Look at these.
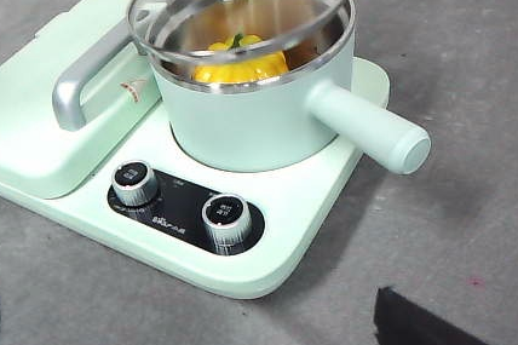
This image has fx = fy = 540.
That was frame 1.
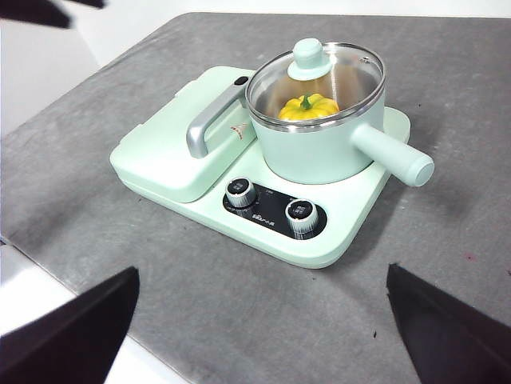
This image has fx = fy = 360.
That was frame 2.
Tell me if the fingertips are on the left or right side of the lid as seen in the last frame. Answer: left
